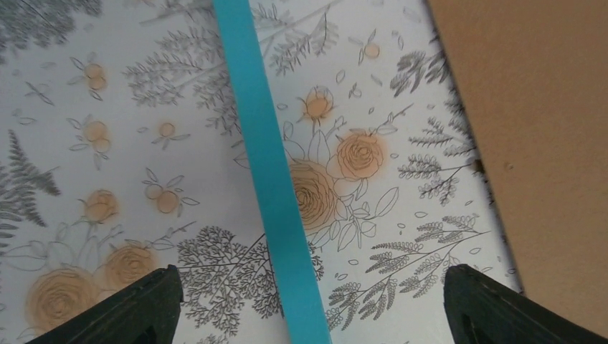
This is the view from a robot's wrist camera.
Let me know the depth of the spot at [176, 196].
17.8cm.
Depth to the spot at [127, 110], please.
18.3cm.
camera to the spot at [573, 17] distance pls
18.7cm.
What's the camera's distance to the spot at [487, 47]?
18.5cm.
By what amount is the spot at [487, 185] deeper than the spot at [462, 296]?
9.8cm.
Please report the distance between the lens and the spot at [22, 155].
18.0cm.
